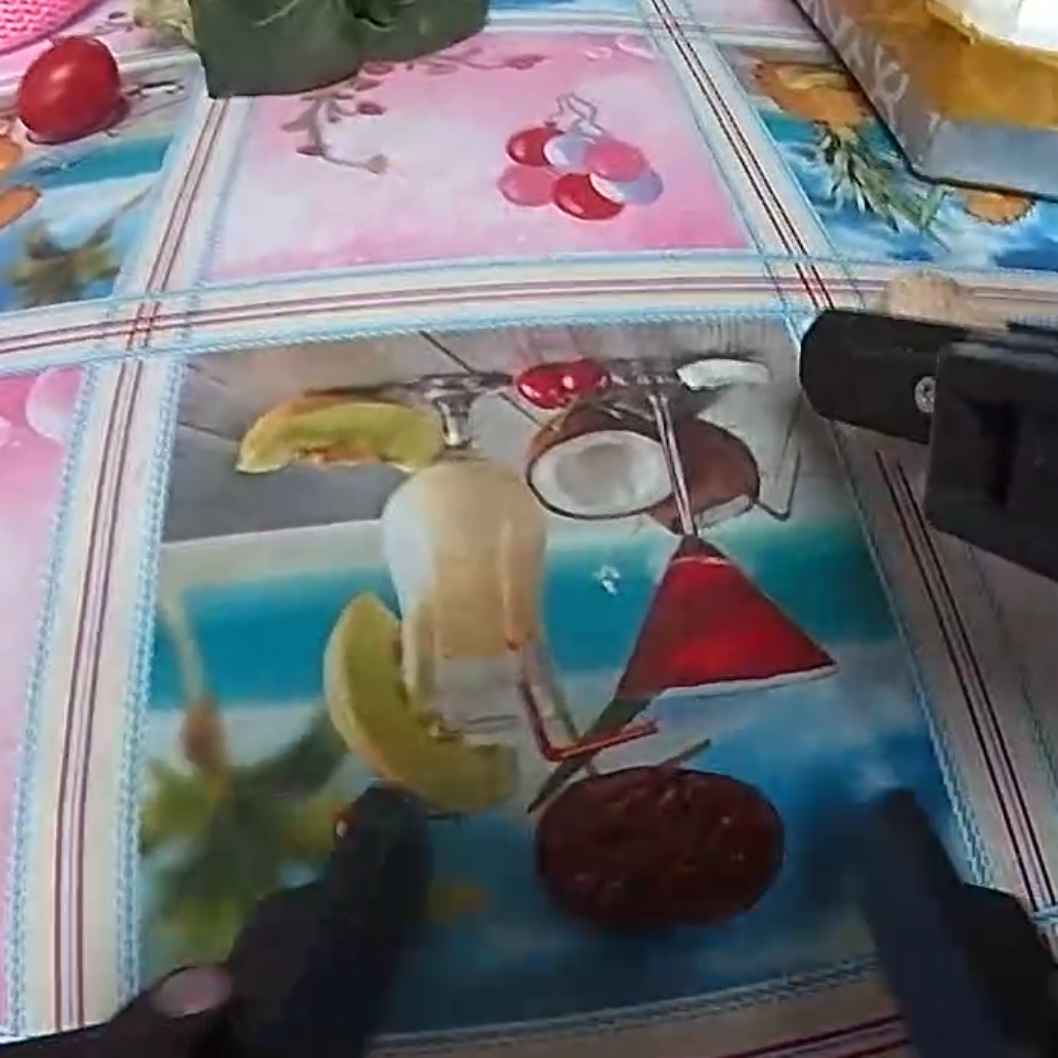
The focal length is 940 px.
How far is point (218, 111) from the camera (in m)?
0.23
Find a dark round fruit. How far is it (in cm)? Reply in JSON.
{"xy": [643, 844], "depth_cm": 12.8}
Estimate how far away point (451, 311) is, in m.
0.18
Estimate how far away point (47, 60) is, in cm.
19.8
